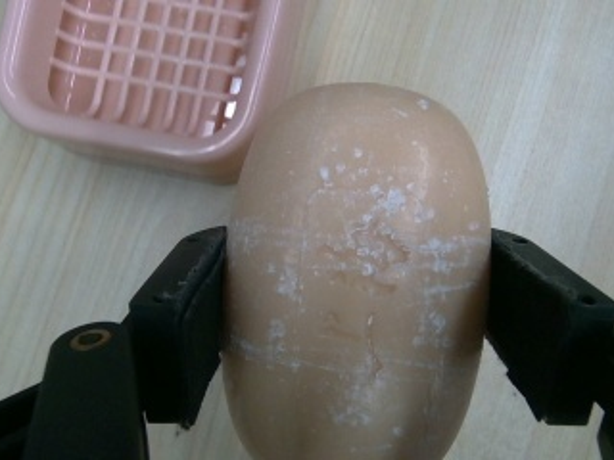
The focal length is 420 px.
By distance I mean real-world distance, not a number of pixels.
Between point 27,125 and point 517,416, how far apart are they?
19.4 cm

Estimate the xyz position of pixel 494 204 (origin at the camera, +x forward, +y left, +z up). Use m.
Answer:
(0.154, -0.070, 0.010)

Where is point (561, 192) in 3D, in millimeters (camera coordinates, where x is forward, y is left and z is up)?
(153, -95, 14)

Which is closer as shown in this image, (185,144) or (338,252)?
(338,252)

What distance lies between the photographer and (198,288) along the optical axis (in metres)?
0.075

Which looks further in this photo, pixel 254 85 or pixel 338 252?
pixel 254 85

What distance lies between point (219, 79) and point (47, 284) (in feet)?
0.331

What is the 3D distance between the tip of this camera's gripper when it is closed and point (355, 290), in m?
0.040

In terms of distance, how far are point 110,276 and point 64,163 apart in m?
0.047

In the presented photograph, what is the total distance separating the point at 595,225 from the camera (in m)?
0.153

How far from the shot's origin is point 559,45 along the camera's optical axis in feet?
0.511

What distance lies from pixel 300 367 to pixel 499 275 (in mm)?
45

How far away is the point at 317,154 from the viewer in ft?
0.251

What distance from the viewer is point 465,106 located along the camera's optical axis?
0.156 m

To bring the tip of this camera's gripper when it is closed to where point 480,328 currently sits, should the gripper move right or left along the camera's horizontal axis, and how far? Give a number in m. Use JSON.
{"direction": "right", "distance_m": 0.023}

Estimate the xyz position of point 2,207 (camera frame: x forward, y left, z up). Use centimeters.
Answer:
(16.1, 11.7, 0.8)

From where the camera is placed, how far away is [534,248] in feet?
0.280

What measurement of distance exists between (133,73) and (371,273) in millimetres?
121

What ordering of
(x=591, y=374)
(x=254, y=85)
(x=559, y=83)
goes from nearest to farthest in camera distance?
(x=591, y=374) < (x=254, y=85) < (x=559, y=83)

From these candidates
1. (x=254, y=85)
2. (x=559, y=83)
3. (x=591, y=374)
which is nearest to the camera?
(x=591, y=374)

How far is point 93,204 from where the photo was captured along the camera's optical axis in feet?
0.523

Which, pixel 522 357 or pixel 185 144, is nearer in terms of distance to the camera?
pixel 522 357

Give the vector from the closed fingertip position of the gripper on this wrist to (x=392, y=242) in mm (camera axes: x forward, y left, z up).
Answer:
(-39, -3, 5)

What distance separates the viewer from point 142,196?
0.159m

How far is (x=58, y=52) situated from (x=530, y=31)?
17.2cm

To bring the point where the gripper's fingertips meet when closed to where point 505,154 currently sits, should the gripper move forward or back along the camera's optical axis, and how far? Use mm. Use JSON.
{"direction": "forward", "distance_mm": 41}

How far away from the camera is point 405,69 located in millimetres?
157
